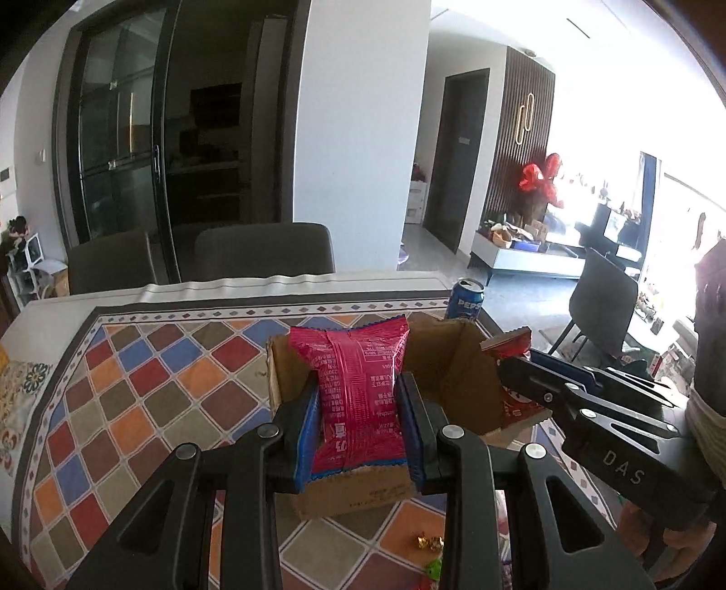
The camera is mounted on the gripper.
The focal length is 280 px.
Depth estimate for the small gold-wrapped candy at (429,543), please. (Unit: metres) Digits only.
0.214
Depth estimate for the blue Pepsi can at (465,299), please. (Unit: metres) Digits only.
0.475
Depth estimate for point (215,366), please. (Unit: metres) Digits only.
0.409
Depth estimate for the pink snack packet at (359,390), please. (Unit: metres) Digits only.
0.105
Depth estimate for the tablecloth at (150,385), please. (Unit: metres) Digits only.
0.346
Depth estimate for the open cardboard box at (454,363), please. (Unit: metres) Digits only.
0.350
